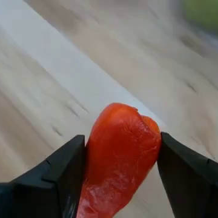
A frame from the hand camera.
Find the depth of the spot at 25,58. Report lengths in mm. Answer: 229 mm
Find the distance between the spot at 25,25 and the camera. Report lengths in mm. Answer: 240 mm
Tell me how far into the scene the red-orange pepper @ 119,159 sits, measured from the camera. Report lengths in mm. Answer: 94 mm
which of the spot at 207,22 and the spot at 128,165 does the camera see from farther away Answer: the spot at 207,22
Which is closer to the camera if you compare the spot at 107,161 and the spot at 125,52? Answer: the spot at 107,161
